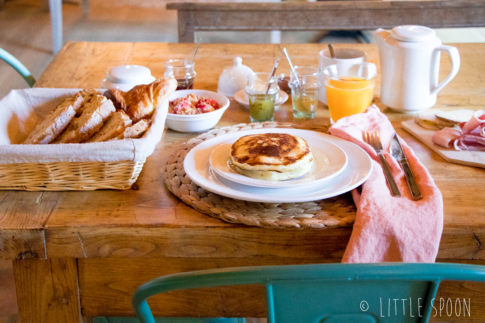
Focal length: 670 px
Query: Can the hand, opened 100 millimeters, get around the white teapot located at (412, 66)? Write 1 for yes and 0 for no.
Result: 0
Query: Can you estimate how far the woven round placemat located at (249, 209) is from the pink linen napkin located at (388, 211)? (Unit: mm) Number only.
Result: 195
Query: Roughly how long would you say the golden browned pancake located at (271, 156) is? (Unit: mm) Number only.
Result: 121
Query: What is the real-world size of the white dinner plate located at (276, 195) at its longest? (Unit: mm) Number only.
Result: 273
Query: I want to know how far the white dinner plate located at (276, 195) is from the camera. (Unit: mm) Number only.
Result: 945
